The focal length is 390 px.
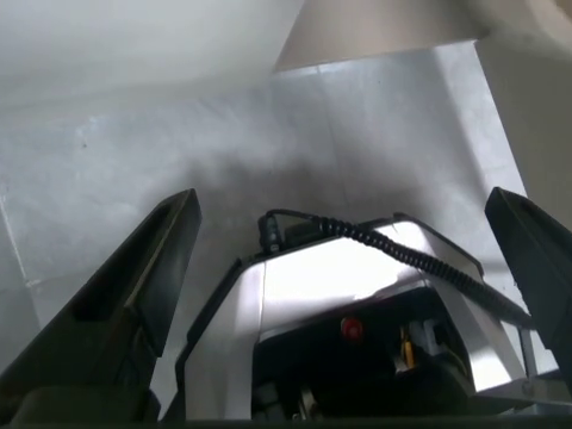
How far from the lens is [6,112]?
0.46m

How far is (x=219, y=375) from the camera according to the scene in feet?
1.60

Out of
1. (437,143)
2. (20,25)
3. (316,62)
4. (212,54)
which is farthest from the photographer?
(437,143)

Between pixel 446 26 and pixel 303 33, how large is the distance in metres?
0.23

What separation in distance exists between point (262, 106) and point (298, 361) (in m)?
0.41

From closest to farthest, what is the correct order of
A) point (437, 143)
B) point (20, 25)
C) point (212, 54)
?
point (20, 25) → point (212, 54) → point (437, 143)

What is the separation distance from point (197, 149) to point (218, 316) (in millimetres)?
307

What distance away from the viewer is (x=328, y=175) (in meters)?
0.71

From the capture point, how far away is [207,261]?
70.1cm

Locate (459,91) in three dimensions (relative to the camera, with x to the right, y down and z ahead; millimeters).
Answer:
(332, -236, 719)

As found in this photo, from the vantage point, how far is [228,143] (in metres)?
0.67

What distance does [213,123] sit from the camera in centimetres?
66.3

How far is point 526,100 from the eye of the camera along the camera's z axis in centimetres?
56.5

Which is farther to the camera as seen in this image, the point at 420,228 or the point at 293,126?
the point at 293,126

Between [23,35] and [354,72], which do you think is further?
[354,72]

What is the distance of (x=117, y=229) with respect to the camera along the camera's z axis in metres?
0.66

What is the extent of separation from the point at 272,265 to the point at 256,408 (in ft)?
0.66

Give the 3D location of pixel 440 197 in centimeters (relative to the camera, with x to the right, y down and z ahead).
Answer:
(31.2, -3.5, 76.3)

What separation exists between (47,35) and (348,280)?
1.290 feet

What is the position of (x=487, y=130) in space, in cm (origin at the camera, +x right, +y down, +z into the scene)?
(40.7, -17.0, 75.2)

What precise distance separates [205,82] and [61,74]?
0.18 metres

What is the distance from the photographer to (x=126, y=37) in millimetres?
309
